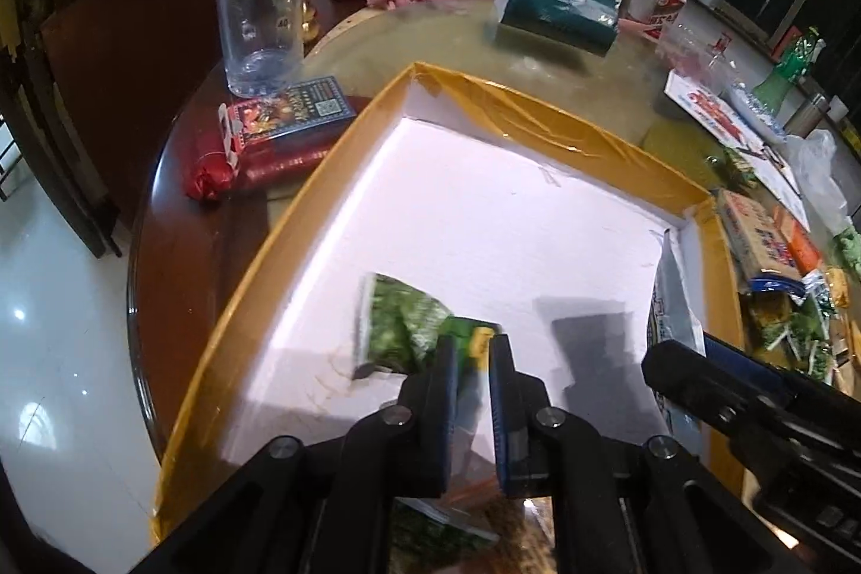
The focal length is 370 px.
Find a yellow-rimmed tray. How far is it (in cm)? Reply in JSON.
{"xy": [557, 118], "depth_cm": 21.2}
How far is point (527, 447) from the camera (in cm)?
7.7
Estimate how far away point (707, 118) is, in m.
0.409
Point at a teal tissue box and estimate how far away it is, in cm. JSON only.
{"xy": [557, 5], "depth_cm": 33.8}
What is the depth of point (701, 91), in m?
0.476
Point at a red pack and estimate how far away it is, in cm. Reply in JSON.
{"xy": [277, 131], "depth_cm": 20.2}
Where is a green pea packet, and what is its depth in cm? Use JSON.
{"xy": [409, 332], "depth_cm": 13.3}
